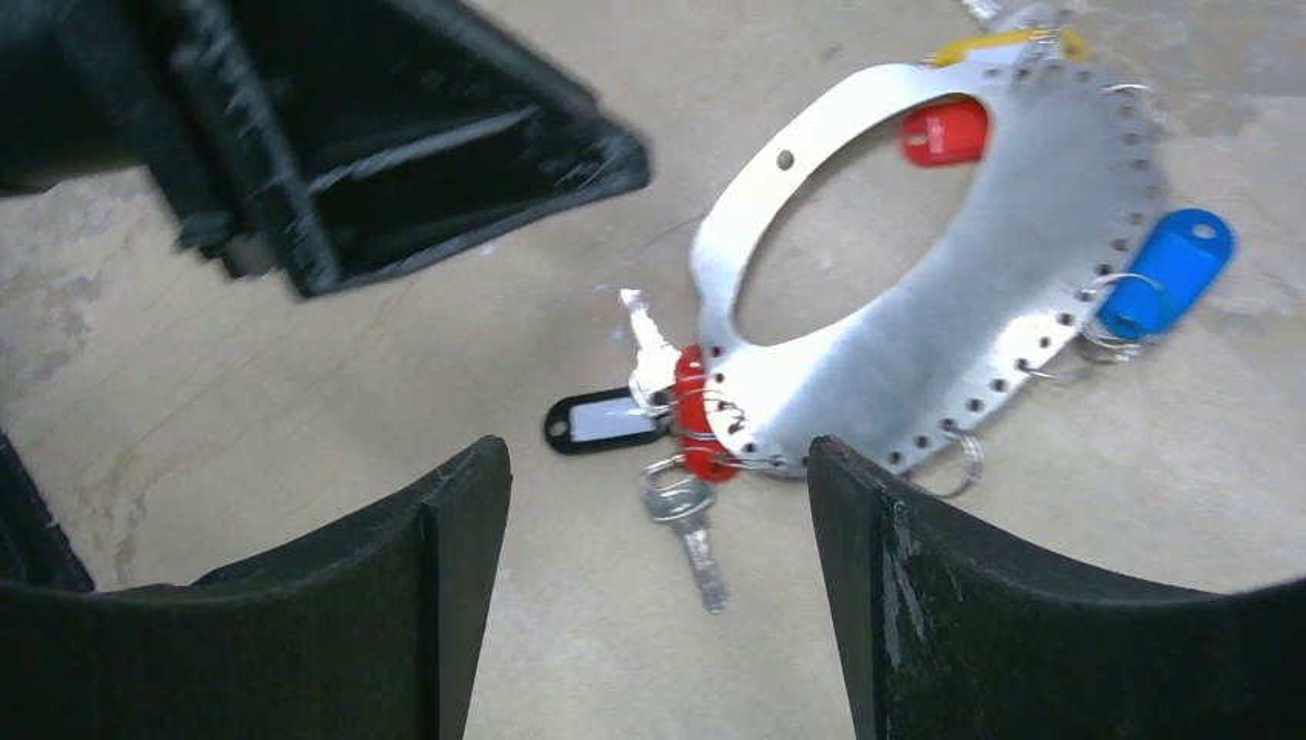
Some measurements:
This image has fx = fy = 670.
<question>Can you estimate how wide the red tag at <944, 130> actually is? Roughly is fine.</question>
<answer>3 cm</answer>
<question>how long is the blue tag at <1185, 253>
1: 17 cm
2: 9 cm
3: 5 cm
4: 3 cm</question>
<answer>3</answer>
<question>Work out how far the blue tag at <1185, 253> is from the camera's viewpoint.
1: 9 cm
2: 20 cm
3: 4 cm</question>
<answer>2</answer>
